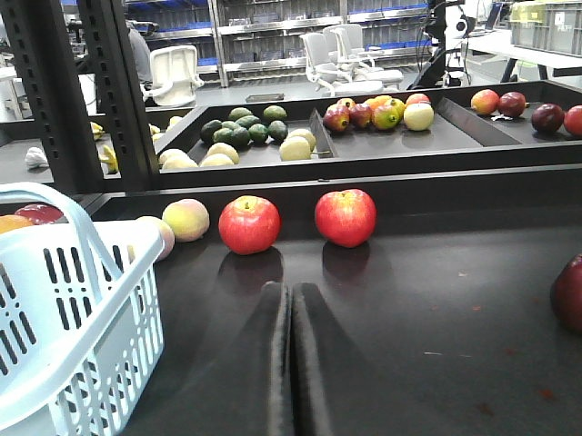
> I'm aiming for the basket @ (82,342): left or right from here? Format: JSON
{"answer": "left"}
> What forward distance along the approach axis separates the fingertips from the basket @ (82,342) (m)? No need to be exact. Format: JSON
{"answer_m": 0.17}
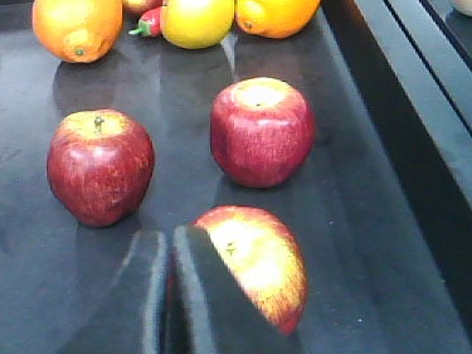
> I'm aiming for the red apple @ (101,158): left or right from here? Format: JSON
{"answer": "left"}
> What forward distance along the approach axis separates the fingertips from the red apple @ (101,158) (m)? No need to be exact. Format: JSON
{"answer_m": 0.27}
